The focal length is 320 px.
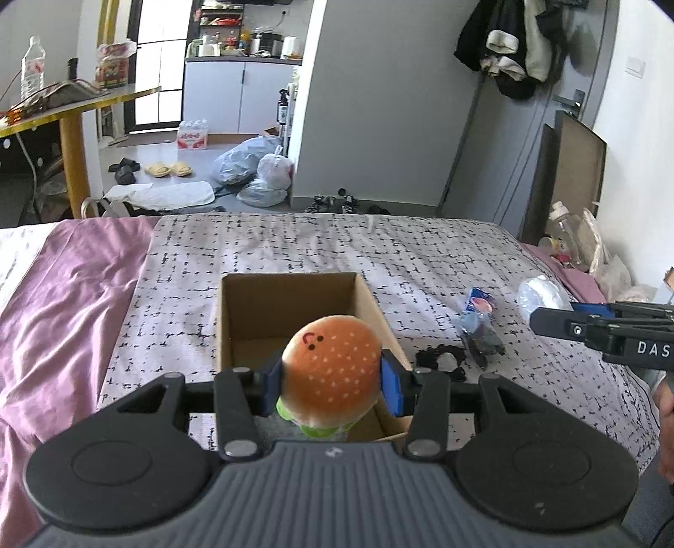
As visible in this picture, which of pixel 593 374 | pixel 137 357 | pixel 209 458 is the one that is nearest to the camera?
pixel 209 458

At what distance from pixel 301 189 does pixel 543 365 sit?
1422 millimetres

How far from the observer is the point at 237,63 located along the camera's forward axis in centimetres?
193.2

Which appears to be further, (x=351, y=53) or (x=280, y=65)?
(x=280, y=65)

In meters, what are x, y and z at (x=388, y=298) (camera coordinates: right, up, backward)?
(0.087, -0.024, -0.491)

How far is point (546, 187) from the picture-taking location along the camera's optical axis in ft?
2.484

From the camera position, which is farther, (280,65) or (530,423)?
(280,65)

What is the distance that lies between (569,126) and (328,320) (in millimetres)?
1046

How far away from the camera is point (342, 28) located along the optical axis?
1.061 meters

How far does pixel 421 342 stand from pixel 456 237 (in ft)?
1.187

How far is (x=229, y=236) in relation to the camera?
54.4 cm

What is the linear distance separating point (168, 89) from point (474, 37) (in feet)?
8.517

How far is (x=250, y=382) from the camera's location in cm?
10.1

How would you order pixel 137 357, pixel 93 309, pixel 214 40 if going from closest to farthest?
pixel 137 357
pixel 93 309
pixel 214 40

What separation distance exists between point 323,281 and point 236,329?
11.7cm

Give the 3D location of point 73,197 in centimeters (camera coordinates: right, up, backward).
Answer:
(-77.1, 25.4, -67.0)

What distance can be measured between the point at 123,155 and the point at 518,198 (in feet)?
8.893

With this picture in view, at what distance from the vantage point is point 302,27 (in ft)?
6.932

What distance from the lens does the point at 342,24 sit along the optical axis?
104.9 centimetres

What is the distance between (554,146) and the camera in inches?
27.90

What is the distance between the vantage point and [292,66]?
205.6cm

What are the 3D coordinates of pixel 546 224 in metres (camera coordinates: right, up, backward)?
(0.658, 0.179, -0.801)

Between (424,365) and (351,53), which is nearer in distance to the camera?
(424,365)
